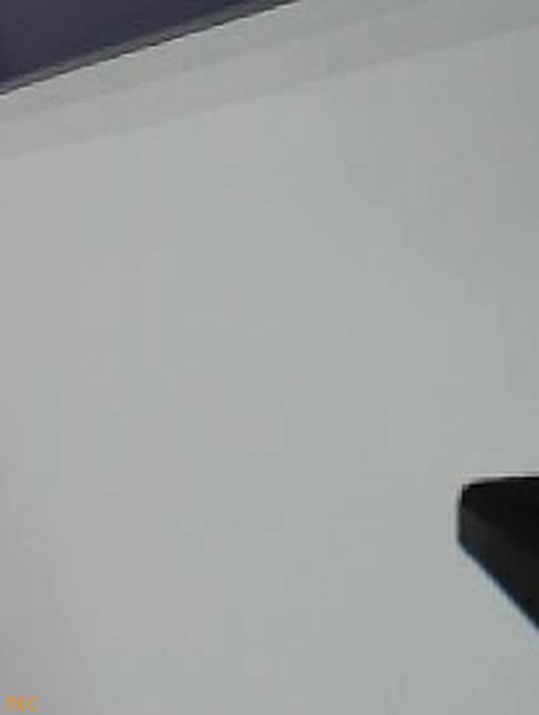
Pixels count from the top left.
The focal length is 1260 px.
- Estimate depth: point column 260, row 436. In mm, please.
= 509
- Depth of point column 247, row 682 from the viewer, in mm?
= 537
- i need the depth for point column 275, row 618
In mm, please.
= 522
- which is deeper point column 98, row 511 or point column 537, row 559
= point column 98, row 511
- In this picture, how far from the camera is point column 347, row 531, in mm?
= 488
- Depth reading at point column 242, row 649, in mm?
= 536
